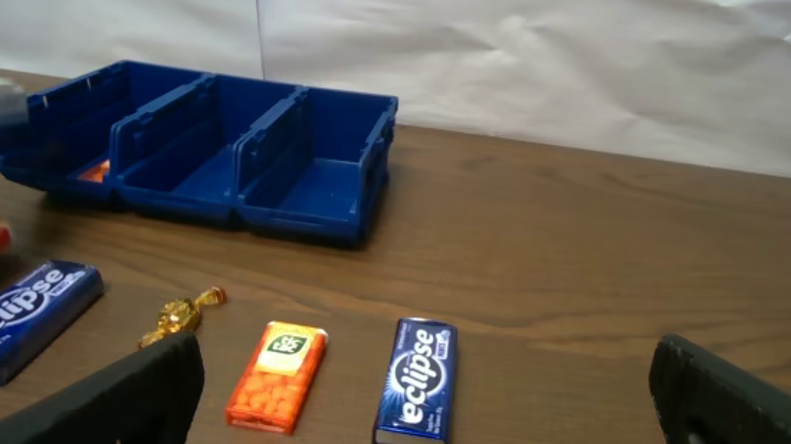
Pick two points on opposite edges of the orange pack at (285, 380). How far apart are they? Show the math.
Real size ≈ 3.7 cm
Edges: (247, 365), (308, 389)
Size in pixels = √((308 - 247)² + (389 - 365)²) = 66 px
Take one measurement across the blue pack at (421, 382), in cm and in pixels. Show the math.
Real size ≈ 3.6 cm
Edges: (386, 379), (452, 386)
Size in pixels = √((452 - 386)² + (386 - 379)²) = 66 px
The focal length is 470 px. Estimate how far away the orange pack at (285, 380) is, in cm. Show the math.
Depth = focal length · real size / size in pixels = 470 · 3.7 / 66 = 26.3 cm
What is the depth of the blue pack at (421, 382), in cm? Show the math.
Depth = focal length · real size / size in pixels = 470 · 3.6 / 66 = 25.6 cm
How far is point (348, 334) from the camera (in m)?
0.314
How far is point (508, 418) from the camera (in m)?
0.272
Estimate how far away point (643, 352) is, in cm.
32.6
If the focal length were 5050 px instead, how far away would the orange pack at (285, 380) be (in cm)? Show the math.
Depth = focal length · real size / size in pixels = 5050 · 3.7 / 66 = 283.1 cm
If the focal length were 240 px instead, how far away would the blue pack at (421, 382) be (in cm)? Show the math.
Depth = focal length · real size / size in pixels = 240 · 3.6 / 66 = 13.1 cm
